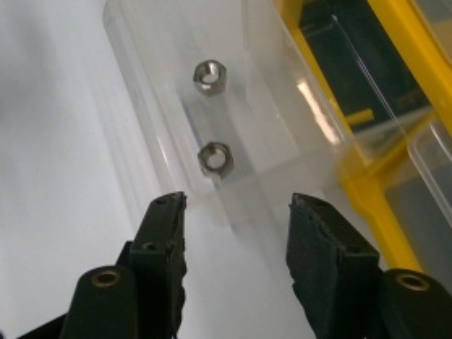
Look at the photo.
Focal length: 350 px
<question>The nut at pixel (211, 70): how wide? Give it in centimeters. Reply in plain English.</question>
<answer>The nut at pixel (211, 70) measures 2 centimeters across.</answer>
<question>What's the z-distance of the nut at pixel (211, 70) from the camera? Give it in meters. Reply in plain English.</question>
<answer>In camera coordinates, the nut at pixel (211, 70) has a depth of 0.23 meters.</answer>
